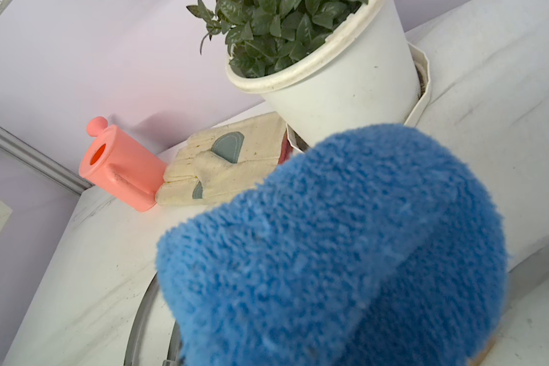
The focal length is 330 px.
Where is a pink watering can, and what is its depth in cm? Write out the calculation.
Position in the image: (122, 167)
Edge pixels: (91, 146), (159, 187)
Apparent span = √((159 − 91)² + (187 − 146)²) = 79 px
True span ≈ 12.6 cm
Depth = focal length × true span / apparent span = 330 × 12.6 / 79 = 52.6 cm
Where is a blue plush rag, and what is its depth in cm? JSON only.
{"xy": [334, 284], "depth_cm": 6.0}
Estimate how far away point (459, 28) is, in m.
0.352
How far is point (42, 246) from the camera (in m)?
0.773
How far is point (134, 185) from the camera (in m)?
0.517
